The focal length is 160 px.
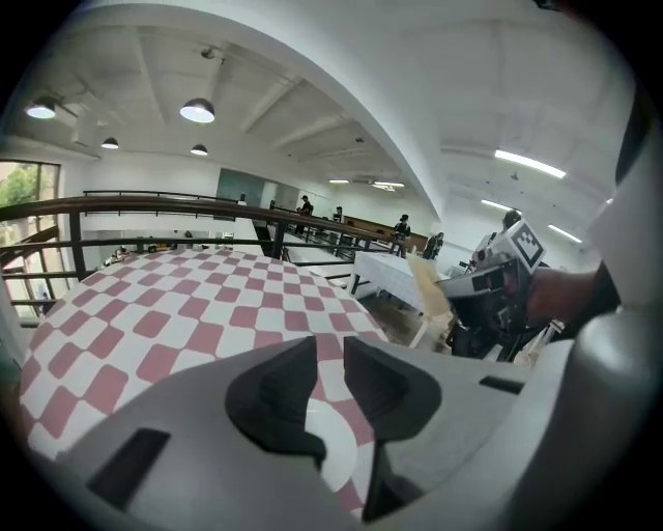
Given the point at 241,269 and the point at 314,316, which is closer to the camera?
the point at 314,316

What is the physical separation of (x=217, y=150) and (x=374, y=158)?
4871 millimetres

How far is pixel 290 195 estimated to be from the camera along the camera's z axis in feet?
19.91

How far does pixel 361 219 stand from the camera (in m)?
6.12

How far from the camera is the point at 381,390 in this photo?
61 mm

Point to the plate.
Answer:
[334,448]

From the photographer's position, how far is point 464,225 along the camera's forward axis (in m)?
4.22

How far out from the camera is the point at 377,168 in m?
4.75

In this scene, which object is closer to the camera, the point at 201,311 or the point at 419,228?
the point at 201,311

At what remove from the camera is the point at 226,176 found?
169.76 inches

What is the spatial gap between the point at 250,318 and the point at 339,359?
0.23 m

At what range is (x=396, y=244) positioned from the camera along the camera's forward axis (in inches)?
99.62

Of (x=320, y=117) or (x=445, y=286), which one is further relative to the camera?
(x=320, y=117)

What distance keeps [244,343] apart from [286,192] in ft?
21.46

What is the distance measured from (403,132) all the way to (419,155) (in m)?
0.70

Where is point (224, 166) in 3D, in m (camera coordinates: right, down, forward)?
(-3.361, -3.097, 4.070)

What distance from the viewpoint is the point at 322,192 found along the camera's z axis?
21.125 ft

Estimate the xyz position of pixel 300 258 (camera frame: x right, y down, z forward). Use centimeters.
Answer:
(-73.8, -7.6, 426.5)
